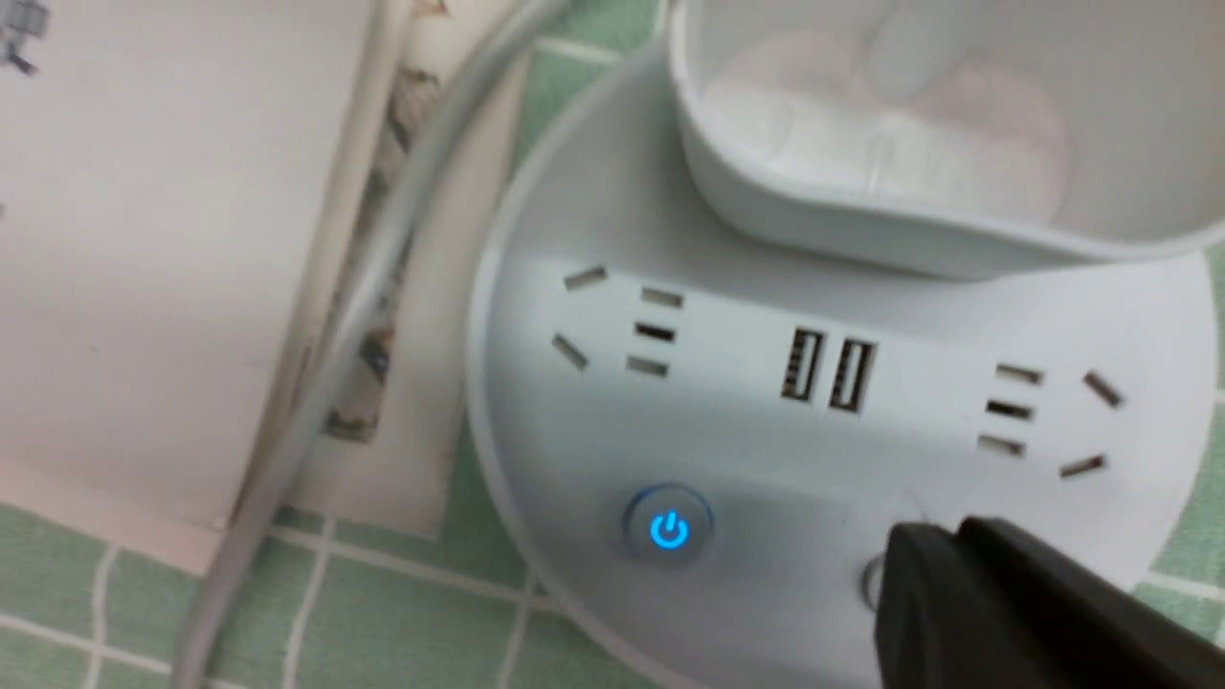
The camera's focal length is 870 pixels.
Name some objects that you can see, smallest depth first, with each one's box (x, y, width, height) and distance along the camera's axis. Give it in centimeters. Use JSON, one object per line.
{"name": "white box", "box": [0, 0, 371, 526], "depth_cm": 15.5}
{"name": "white round power strip", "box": [468, 46, 748, 643], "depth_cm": 15.6}
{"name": "gray power cord", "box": [170, 0, 402, 689], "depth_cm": 16.2}

